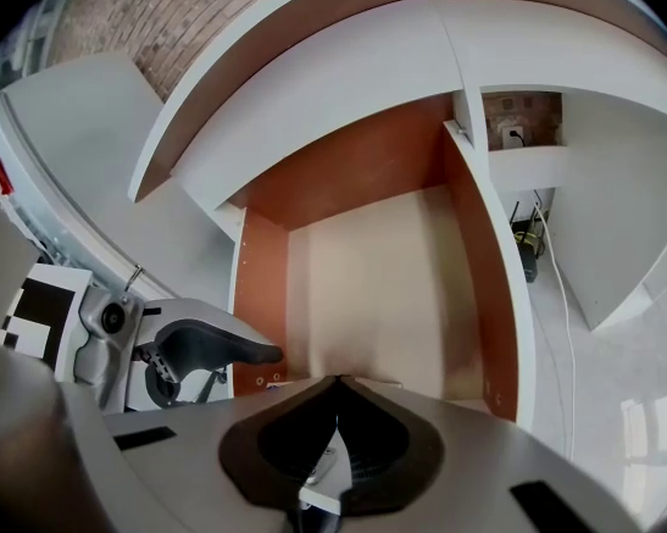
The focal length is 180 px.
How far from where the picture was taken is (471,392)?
146 mm

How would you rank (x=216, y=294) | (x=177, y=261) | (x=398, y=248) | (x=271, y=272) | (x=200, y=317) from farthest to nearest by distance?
(x=216, y=294), (x=177, y=261), (x=271, y=272), (x=398, y=248), (x=200, y=317)

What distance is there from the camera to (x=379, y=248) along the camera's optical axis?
24.6 cm

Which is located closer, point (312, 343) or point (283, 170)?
point (283, 170)

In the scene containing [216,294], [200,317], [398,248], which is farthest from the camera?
[216,294]

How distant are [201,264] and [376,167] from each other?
1.924 feet

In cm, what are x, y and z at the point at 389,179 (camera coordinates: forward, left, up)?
(22.4, -7.2, 11.4)

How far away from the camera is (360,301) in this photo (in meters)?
0.24

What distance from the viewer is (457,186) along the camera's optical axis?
16.6cm

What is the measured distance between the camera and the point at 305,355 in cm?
25.9

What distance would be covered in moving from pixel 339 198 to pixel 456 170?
0.512 feet

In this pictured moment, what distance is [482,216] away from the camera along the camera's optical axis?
0.12 meters

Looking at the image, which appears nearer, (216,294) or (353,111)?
(353,111)

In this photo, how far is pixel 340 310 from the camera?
0.824ft

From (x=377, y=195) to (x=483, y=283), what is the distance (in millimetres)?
179

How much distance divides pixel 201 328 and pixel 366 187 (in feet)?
0.80

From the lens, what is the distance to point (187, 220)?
50.7cm

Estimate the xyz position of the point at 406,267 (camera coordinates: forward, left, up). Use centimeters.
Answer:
(22.2, -9.2, -0.1)

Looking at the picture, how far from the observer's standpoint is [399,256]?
0.23 metres

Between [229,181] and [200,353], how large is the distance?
181 mm

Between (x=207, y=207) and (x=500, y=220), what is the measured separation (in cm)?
31.5

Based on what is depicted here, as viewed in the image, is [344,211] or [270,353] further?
[344,211]

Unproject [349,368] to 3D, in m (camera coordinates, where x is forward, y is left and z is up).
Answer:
(0.223, -0.020, -0.136)
